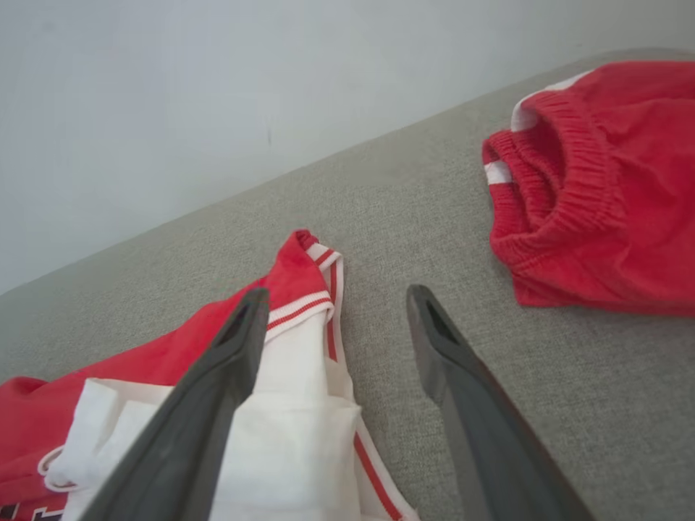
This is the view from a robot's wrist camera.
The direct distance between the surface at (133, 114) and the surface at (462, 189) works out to 43 cm.
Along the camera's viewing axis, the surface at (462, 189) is 22 cm out.
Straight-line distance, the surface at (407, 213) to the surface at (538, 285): 10 cm.
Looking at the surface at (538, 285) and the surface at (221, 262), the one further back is the surface at (221, 262).
